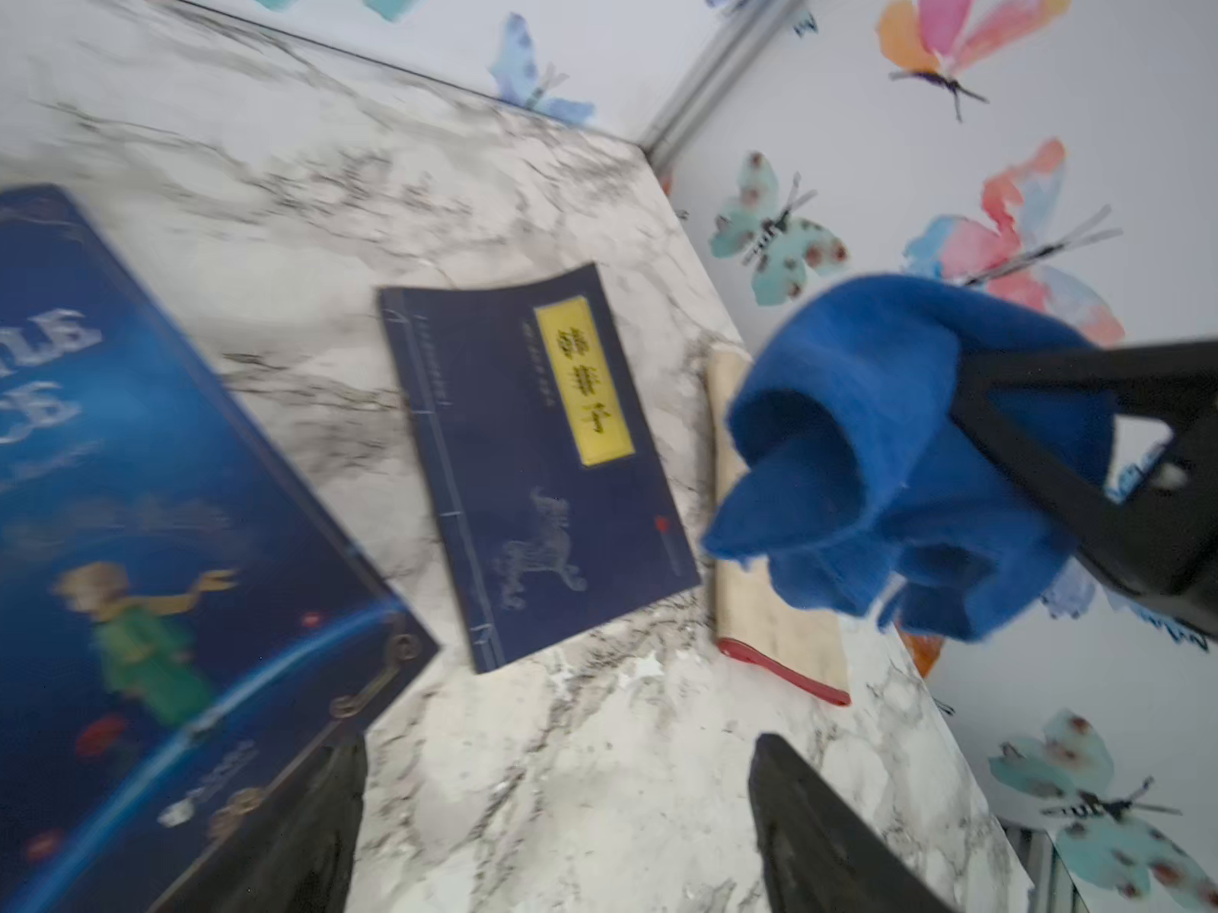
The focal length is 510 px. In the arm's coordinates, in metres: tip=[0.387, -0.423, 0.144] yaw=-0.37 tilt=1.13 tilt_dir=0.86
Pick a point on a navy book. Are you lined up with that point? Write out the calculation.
Navy book: at (521, 473)
Where the gripper would land if lowered vertically: (345, 773)
Offset right in the image ≈ 0.059 m
Offset up in the image ≈ 0.125 m
Image right, in the arm's axes = (cos(yaw), sin(yaw)) = (cos(-0.37), sin(-0.37)) = (0.932, -0.362)
Image up, in the arm's axes = (-sin(yaw), cos(yaw)) = (0.362, 0.932)
Move = offset right × image right + offset up × image up = 0.059 × (0.932, -0.362) + 0.125 × (0.362, 0.932) = (0.100, 0.095) m
New position = tip + move = (0.387, -0.423) + (0.100, 0.095) = (0.487, -0.328) m
Length of the move = √(0.100² + 0.095²) = 0.138 m
Lined up (within 0.02 m)? 0.138 ≥ 0.02, so no
